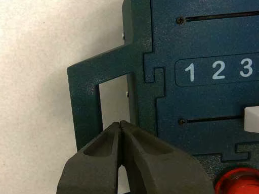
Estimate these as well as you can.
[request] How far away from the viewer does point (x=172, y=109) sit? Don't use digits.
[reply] Thirteen centimetres
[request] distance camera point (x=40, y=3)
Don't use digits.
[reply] Eighteen centimetres
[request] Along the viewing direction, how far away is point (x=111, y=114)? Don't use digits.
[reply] Twenty-one centimetres
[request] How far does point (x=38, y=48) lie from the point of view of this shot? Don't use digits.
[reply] Nineteen centimetres
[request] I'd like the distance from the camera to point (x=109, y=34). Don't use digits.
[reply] Nineteen centimetres
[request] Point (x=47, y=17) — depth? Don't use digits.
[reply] Eighteen centimetres
